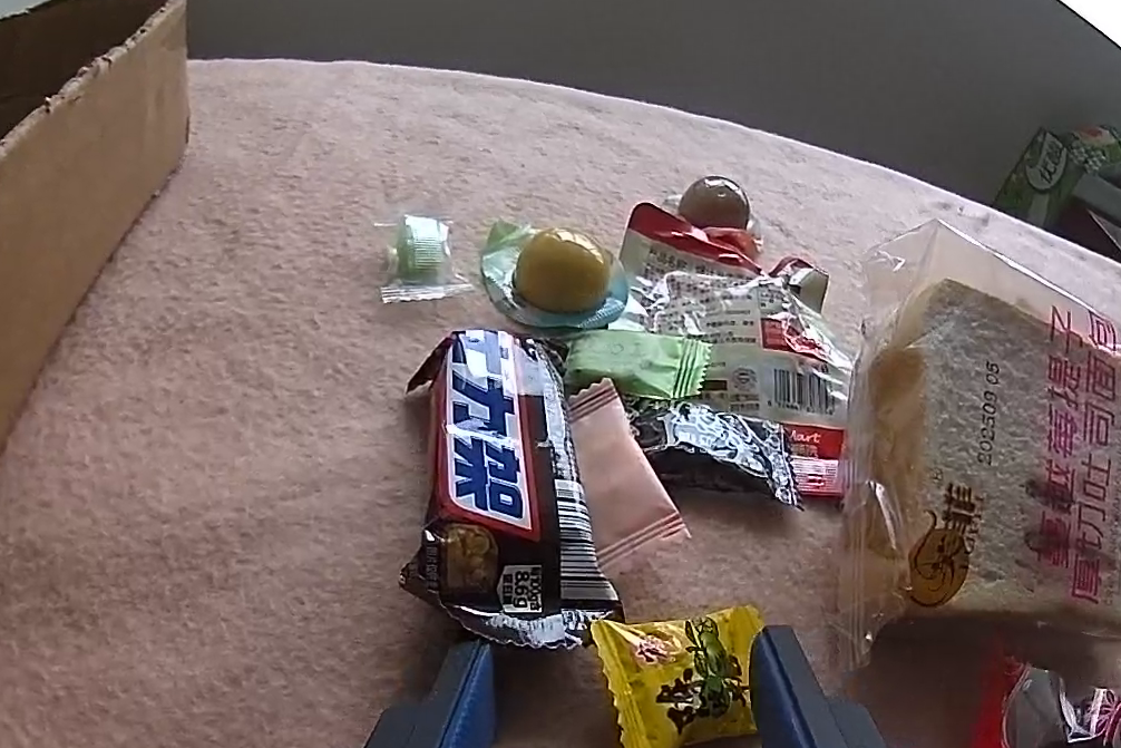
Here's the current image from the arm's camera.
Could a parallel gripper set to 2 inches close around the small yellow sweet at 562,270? Yes.
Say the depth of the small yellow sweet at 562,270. About 7.2 inches.
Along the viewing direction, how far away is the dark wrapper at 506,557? About 4.8 inches.
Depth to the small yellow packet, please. About 4.6 inches.
